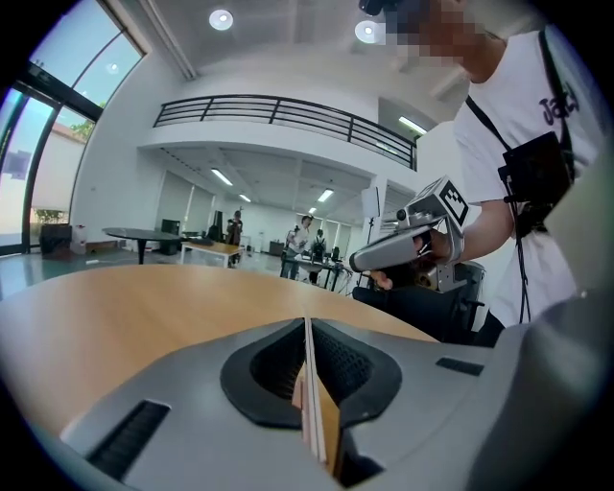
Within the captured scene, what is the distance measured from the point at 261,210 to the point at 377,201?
176.68 inches

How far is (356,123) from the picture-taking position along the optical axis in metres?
2.177

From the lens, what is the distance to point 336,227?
5.245 metres

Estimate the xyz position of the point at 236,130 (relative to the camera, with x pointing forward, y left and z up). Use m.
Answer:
(1.876, 1.127, 1.999)

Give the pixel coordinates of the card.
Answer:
(309, 385)

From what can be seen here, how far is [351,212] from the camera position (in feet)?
15.603

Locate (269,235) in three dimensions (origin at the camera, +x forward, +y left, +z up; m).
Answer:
(5.366, 1.332, 0.585)

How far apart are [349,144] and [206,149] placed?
2735mm

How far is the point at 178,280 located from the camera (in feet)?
1.092

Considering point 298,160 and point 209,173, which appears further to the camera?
point 209,173

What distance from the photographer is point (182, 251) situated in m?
2.143

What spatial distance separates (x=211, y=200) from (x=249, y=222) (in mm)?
2278

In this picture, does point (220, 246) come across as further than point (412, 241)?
Yes

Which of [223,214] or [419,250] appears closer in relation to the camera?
[419,250]

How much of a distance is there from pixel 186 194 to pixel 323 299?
5875mm

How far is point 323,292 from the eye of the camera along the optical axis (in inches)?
20.68

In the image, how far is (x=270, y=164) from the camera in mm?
2973

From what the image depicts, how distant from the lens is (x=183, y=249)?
214.0 centimetres
